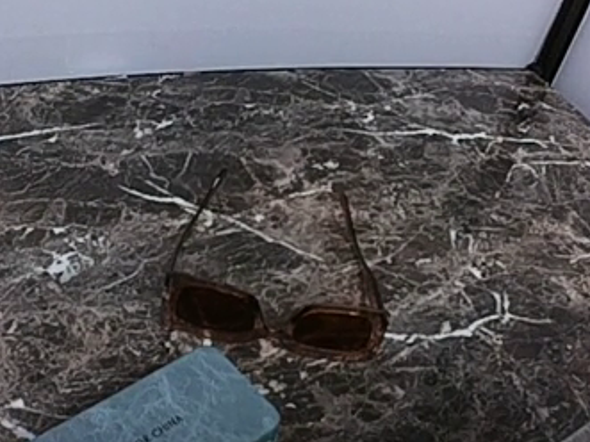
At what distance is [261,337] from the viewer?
386mm

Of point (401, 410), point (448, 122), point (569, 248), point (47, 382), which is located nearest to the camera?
point (47, 382)

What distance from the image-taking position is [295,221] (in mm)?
491

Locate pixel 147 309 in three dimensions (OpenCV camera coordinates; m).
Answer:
(-0.098, 0.058, 0.394)

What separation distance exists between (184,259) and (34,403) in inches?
6.06

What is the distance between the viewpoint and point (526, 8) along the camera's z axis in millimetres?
821

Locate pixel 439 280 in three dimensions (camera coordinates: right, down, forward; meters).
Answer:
(0.114, 0.048, 0.476)

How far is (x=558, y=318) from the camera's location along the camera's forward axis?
1.546 feet

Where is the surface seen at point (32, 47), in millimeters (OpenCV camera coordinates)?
(-264, -171, 559)

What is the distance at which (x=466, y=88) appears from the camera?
75.9 cm

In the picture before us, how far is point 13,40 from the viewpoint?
0.544m

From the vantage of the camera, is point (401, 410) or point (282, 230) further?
point (282, 230)

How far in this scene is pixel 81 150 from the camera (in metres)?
0.497

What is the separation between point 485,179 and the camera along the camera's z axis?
23.77 inches

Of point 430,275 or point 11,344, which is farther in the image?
point 430,275

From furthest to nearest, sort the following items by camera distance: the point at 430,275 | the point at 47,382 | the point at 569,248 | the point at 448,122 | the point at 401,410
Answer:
the point at 448,122
the point at 569,248
the point at 430,275
the point at 401,410
the point at 47,382

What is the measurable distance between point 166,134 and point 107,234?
0.137 m

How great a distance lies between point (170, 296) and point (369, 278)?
0.521 feet

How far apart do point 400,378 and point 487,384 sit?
6.6cm

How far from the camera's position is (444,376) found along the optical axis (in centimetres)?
40.5

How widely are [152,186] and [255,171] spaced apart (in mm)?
93

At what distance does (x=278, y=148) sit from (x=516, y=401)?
305 mm
